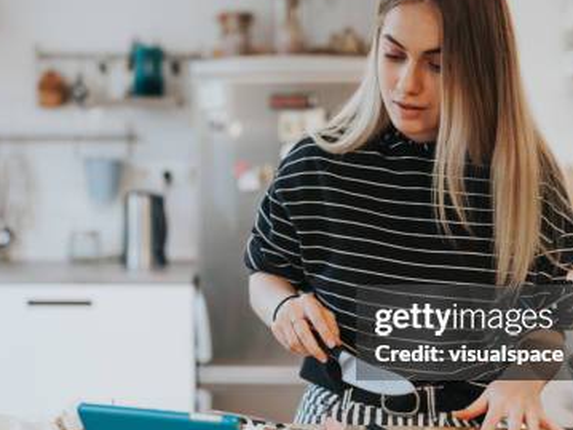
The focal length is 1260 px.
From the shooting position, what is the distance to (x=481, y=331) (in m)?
2.21

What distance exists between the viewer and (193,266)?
485 centimetres

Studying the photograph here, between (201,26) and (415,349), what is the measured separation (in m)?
3.05

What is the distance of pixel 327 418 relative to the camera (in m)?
2.12

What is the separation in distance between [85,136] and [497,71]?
325 centimetres

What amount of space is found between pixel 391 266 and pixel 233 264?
2464mm

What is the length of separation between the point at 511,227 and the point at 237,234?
2.58 m

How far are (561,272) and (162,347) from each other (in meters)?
2.44

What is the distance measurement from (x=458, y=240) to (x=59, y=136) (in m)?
3.22

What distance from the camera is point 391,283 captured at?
2184 mm

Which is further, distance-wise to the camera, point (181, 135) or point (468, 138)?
point (181, 135)

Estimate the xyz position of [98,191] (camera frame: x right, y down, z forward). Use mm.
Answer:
(-758, -96, 5068)

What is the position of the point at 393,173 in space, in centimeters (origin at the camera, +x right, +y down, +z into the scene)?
(19, -7, 219)

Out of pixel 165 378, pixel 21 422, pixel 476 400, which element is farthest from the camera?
pixel 165 378

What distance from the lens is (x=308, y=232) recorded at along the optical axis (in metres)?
2.23

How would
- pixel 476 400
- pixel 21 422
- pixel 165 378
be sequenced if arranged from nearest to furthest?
pixel 21 422 < pixel 476 400 < pixel 165 378

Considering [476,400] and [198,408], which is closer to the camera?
[476,400]

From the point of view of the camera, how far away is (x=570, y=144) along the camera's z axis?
14.7 ft

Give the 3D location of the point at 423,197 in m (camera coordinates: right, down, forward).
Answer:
(0.24, -0.03, 2.18)

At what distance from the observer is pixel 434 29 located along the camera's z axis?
2.06m

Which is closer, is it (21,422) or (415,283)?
(21,422)

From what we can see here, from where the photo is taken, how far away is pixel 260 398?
4.62 meters

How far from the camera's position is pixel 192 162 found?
16.8ft
